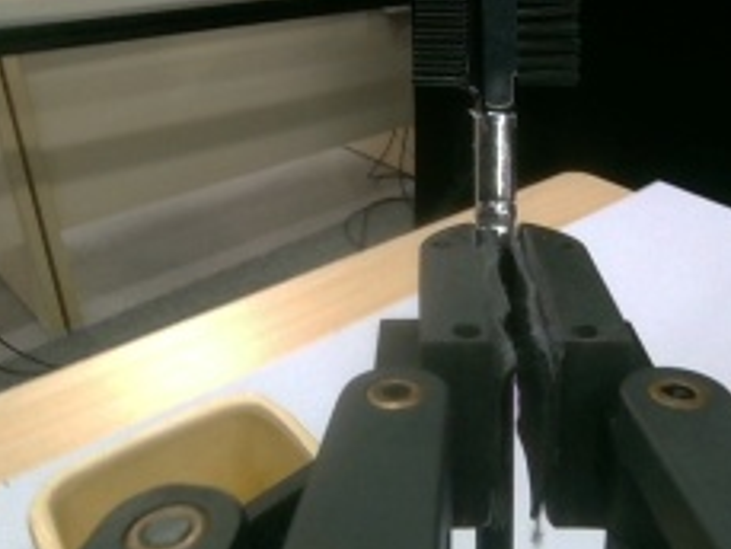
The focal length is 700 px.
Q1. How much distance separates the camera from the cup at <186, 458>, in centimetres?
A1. about 24.7 centimetres

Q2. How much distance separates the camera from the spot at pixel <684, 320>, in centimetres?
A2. about 47.3 centimetres

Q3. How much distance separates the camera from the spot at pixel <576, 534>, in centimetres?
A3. about 32.7 centimetres

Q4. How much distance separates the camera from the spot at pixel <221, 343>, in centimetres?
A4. about 49.1 centimetres

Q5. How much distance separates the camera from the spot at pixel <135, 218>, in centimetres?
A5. about 166.5 centimetres

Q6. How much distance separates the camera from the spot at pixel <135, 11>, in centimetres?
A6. about 100.7 centimetres

